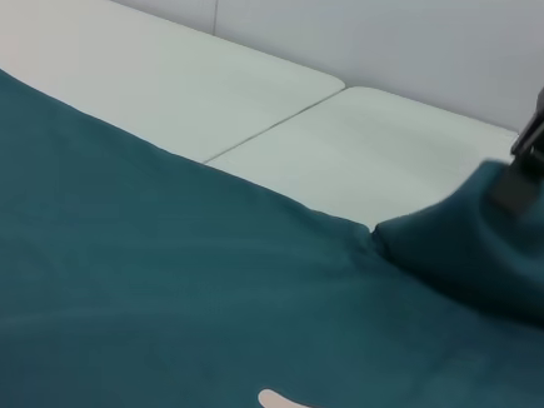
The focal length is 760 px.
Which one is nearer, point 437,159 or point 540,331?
point 540,331

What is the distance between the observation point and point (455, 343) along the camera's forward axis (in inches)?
17.35

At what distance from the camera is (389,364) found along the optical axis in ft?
1.365

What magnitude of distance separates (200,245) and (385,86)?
0.409 m

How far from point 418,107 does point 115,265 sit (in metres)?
0.441

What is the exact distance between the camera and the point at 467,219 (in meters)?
0.446

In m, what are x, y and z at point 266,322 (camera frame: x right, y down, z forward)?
(-0.003, 0.066, 0.431)

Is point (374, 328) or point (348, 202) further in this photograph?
point (348, 202)

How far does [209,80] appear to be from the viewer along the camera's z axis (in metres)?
0.772

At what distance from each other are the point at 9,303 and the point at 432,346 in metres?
0.234

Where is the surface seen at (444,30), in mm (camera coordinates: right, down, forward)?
(174, -176, 780)

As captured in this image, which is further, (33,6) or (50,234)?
(33,6)

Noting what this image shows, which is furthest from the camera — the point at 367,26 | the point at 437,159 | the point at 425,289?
the point at 367,26

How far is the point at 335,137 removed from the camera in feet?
2.278

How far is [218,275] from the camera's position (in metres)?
0.462

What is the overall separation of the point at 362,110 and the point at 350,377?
40.8 centimetres

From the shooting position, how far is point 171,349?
39.8 centimetres

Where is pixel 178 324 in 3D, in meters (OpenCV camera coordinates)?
(-0.051, 0.066, 0.416)

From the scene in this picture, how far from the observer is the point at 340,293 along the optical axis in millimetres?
466

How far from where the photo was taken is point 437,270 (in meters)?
0.481

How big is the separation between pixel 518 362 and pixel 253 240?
0.571 feet

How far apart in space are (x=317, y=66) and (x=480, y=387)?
1.701ft

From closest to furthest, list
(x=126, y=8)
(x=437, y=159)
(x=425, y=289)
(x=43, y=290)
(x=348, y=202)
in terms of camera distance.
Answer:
(x=43, y=290)
(x=425, y=289)
(x=348, y=202)
(x=437, y=159)
(x=126, y=8)
